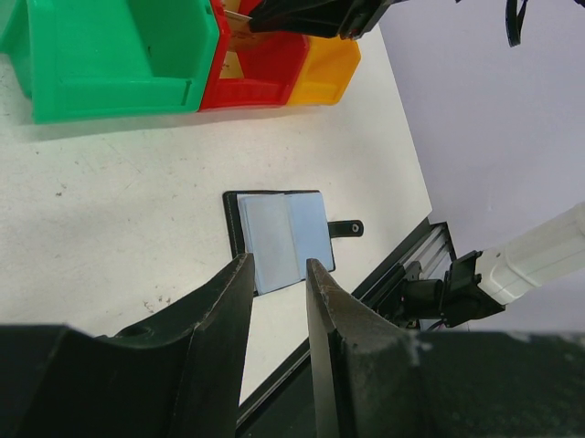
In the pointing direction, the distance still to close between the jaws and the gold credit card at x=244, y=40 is 28.3cm.
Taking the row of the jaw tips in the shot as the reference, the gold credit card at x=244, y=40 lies above it.
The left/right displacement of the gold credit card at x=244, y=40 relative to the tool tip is 4.5cm to the left.
